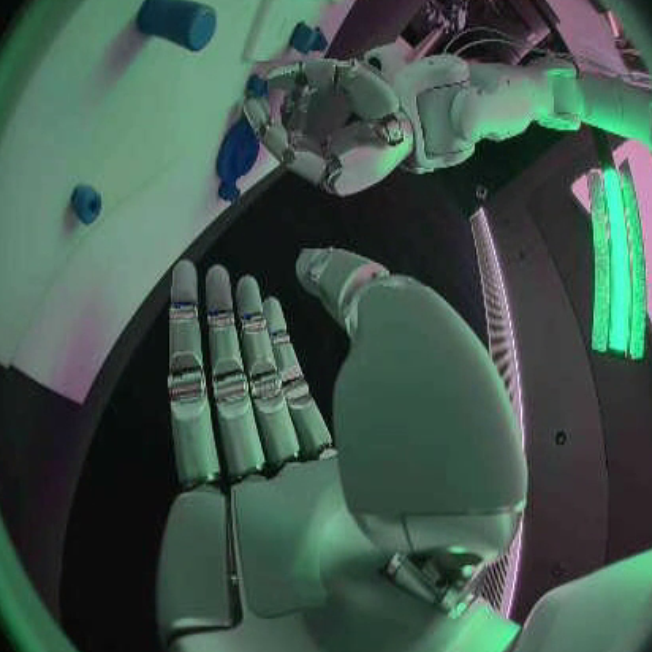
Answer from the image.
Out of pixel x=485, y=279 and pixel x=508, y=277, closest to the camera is pixel x=508, y=277.
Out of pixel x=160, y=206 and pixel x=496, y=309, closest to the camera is pixel x=160, y=206.
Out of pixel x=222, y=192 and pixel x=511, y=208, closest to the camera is pixel x=222, y=192.
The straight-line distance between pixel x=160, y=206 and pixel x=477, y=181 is 303 centimetres.
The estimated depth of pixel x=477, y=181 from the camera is 198 centimetres.
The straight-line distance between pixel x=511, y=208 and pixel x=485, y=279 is 77 centimetres.
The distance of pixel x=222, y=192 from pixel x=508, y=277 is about 250 centimetres.
